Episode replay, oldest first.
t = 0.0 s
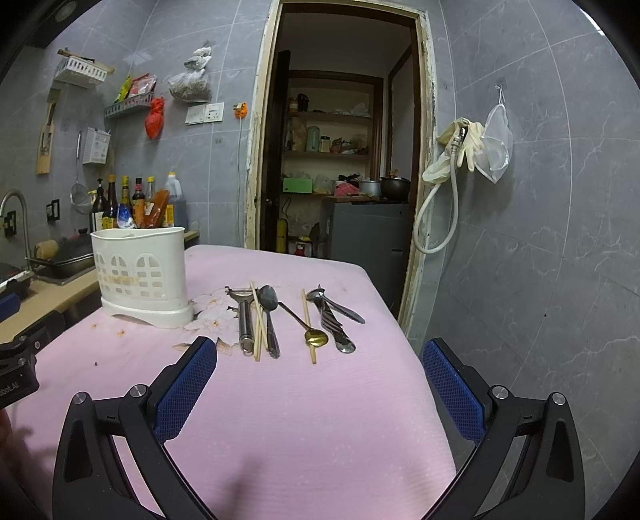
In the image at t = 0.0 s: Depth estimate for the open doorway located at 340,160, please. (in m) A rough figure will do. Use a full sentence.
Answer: The camera is separated from the open doorway located at 340,160 by 2.1 metres.
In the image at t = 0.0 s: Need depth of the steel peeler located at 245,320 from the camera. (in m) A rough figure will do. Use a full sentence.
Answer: Measured from the camera, the steel peeler located at 245,320 is 0.3 metres away.
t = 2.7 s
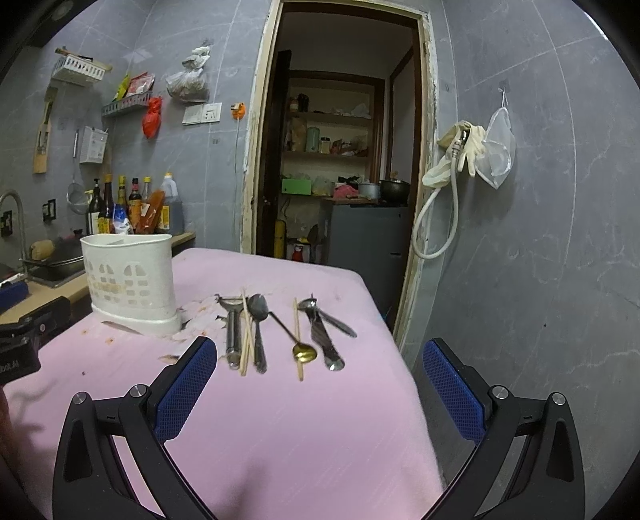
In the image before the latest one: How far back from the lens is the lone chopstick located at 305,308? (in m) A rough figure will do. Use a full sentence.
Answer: Along the camera's viewing axis, the lone chopstick located at 305,308 is 0.4 metres out.
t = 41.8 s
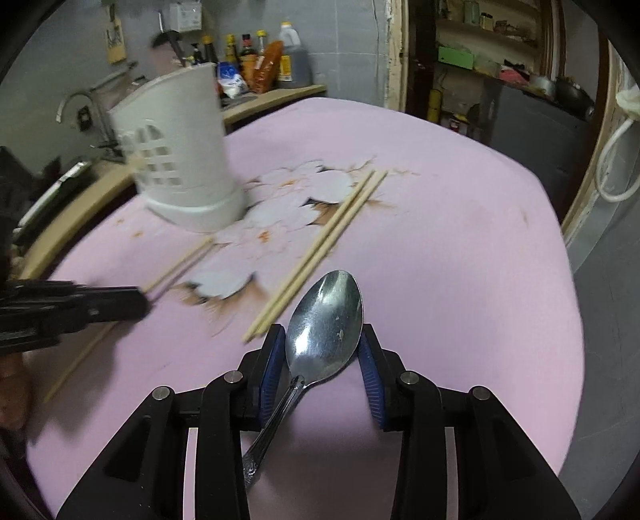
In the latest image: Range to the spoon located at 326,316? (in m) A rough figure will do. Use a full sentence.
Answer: The distance between the camera and the spoon located at 326,316 comes out to 0.1 metres.
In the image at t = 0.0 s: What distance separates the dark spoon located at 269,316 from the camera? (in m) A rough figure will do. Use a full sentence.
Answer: The estimated depth of the dark spoon located at 269,316 from the camera is 0.3 metres.
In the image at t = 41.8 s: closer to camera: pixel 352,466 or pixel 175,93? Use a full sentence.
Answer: Of pixel 352,466 and pixel 175,93, the lower depth value goes to pixel 352,466.
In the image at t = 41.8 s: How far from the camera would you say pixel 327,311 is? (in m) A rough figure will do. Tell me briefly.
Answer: The distance from the camera to pixel 327,311 is 0.1 metres.
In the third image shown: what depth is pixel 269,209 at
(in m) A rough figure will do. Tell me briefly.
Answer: The range from the camera to pixel 269,209 is 0.2 metres.
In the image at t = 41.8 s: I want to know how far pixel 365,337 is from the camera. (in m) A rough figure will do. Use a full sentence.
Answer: Seen from the camera, pixel 365,337 lies at a depth of 0.1 metres.
